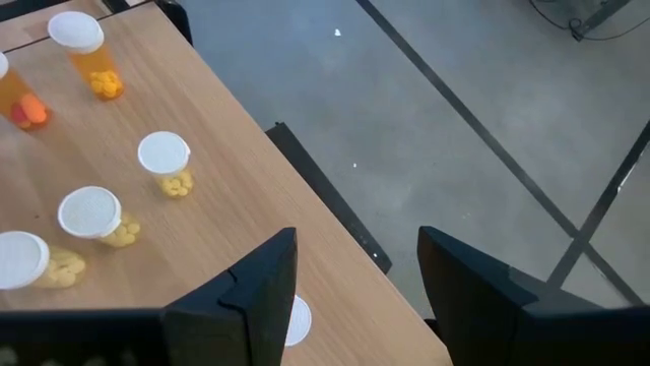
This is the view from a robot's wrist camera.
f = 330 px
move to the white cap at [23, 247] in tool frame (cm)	left: 15.6, down: 2.6, forward: 3.7
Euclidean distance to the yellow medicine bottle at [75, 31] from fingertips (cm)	21.4
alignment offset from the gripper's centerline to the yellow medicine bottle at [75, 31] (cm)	left: 16.3, up: 7.2
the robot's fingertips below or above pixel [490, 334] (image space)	above
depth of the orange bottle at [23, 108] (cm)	21.2
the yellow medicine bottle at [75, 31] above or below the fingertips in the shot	above
